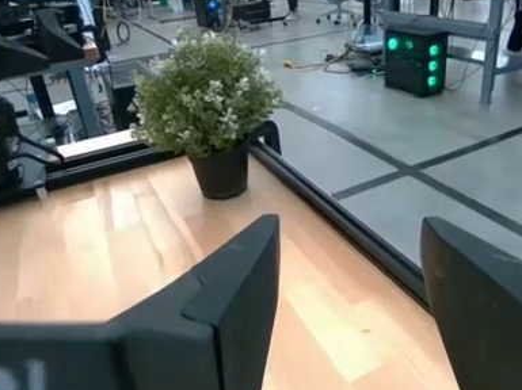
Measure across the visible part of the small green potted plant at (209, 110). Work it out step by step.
Physical size ≈ 16.3 cm
Endpoints: (175, 151), (259, 54)
Size in the image = sqrt((259 - 175)^2 + (151 - 54)^2) = 128 px
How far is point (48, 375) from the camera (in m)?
0.036
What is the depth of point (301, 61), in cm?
458.5
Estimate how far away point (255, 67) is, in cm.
55.1
